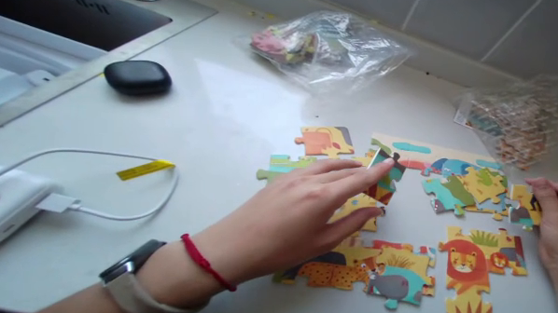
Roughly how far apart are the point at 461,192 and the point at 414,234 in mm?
98

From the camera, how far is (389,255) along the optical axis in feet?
0.921

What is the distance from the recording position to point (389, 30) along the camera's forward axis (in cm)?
42.4

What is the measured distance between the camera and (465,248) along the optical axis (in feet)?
0.925

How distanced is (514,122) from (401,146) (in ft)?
0.598

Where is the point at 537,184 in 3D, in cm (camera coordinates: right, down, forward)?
(27.7, 4.5, 24.8)

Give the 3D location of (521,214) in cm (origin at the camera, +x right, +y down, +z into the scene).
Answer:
(25.8, 9.0, 25.5)

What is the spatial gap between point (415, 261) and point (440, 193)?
0.359 feet

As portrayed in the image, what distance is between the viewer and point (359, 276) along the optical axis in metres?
0.274

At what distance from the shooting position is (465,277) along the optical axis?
26.6 centimetres

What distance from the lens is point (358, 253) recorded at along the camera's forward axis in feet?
0.942

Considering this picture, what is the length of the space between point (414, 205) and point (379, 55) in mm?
262

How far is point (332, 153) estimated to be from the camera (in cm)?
35.8

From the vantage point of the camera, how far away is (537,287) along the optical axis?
25.3 cm

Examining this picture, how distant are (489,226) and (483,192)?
5.8cm

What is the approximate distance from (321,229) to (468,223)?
0.682 feet

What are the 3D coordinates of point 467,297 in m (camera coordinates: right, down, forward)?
(0.182, 0.193, 0.255)

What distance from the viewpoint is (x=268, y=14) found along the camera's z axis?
20.22 inches
